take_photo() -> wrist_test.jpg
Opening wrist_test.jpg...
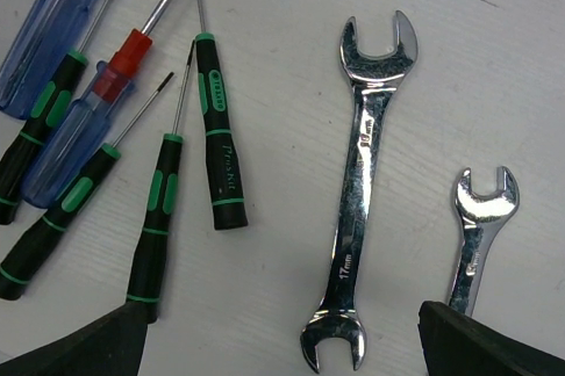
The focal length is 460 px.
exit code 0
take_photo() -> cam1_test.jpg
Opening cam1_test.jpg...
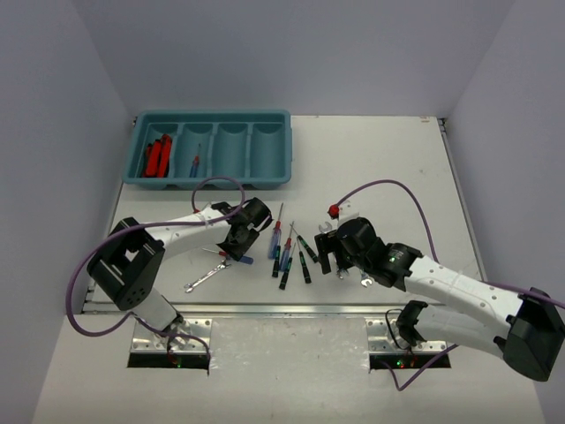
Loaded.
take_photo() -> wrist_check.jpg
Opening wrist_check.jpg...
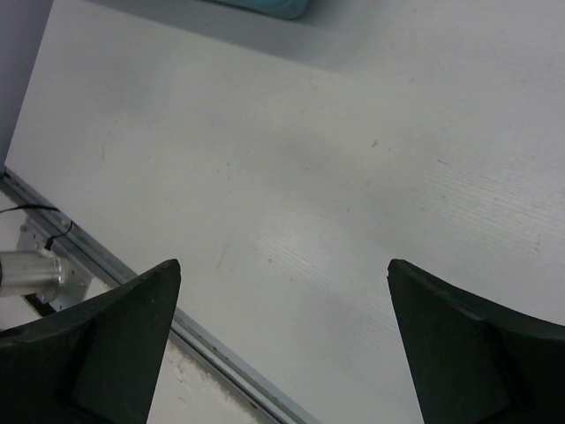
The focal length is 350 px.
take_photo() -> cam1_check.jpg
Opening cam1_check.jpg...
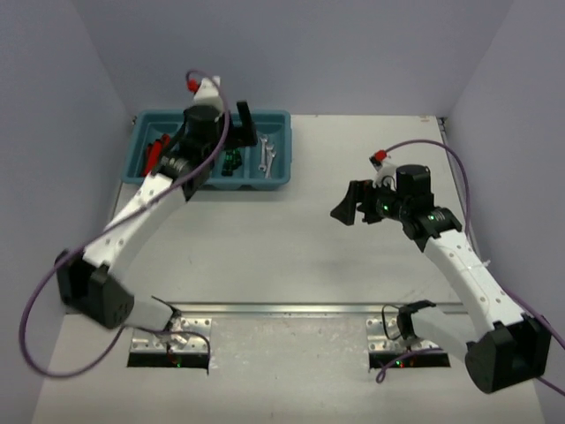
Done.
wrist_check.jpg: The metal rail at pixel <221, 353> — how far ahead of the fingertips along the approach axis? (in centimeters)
about 6.4 centimetres
